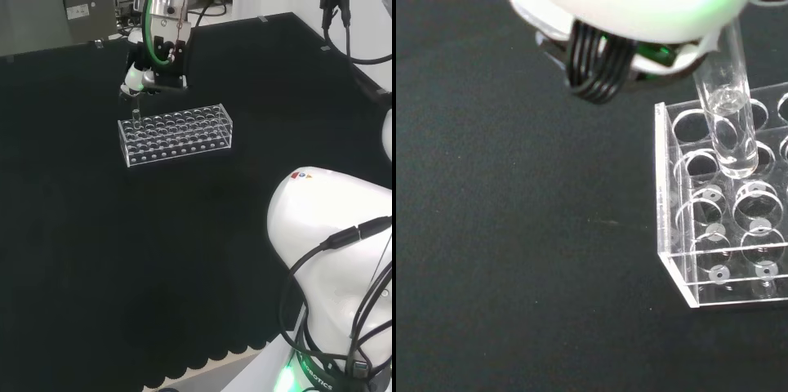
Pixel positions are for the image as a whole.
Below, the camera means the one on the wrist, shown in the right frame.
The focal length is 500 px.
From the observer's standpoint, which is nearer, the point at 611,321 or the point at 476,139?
the point at 611,321

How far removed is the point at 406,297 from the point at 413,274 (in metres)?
0.015

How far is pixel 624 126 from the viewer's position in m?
0.335

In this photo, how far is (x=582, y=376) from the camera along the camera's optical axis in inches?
10.45

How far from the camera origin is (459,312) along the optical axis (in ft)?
1.016

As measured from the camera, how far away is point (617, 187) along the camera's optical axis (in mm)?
314

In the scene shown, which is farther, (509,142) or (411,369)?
(509,142)

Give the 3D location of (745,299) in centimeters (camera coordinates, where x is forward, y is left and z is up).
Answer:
(25.5, -7.9, -5.3)

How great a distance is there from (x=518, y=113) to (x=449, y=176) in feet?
0.222

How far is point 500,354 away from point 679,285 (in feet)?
0.383

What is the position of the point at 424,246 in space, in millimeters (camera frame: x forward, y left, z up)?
(345, 112, -34)

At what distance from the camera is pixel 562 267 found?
300mm

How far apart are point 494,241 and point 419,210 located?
7.1 cm

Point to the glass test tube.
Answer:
[726, 106]

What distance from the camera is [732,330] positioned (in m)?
0.250

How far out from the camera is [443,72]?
1.406 ft

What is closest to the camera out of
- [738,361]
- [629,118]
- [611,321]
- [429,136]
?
[738,361]

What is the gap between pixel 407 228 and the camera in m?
0.357
